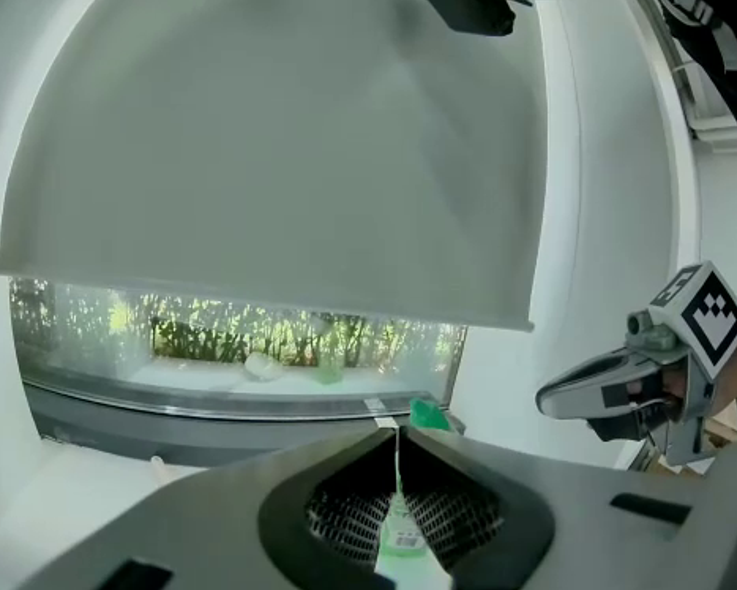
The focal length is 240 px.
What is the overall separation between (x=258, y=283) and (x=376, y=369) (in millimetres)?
373

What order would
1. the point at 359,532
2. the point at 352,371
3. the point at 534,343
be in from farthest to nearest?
the point at 352,371, the point at 534,343, the point at 359,532

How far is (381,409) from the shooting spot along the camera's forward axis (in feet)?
1.70

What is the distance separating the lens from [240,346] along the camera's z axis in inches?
18.47

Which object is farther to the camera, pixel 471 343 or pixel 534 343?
pixel 471 343

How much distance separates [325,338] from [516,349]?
0.41 m

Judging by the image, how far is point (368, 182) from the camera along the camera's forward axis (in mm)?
259

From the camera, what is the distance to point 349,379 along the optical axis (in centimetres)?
52.2

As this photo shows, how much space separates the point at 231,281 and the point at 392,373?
41.9cm

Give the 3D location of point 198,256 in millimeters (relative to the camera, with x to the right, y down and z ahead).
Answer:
(-167, -40, 213)

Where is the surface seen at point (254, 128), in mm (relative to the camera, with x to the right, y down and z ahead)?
(-121, -174, 217)

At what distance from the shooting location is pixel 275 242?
0.24m

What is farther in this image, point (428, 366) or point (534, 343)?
point (428, 366)

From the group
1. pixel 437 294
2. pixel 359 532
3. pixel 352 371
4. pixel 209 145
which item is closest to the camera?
pixel 359 532

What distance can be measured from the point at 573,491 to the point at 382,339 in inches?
19.49

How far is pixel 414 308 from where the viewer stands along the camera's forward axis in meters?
0.29

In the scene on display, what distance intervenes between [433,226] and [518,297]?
19.7 centimetres

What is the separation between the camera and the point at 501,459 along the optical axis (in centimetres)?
5.9

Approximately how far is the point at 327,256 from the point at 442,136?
0.735ft

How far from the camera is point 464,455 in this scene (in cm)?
6.6

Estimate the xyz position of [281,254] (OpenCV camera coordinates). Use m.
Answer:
(-0.088, -0.041, 0.239)

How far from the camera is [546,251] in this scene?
387 millimetres
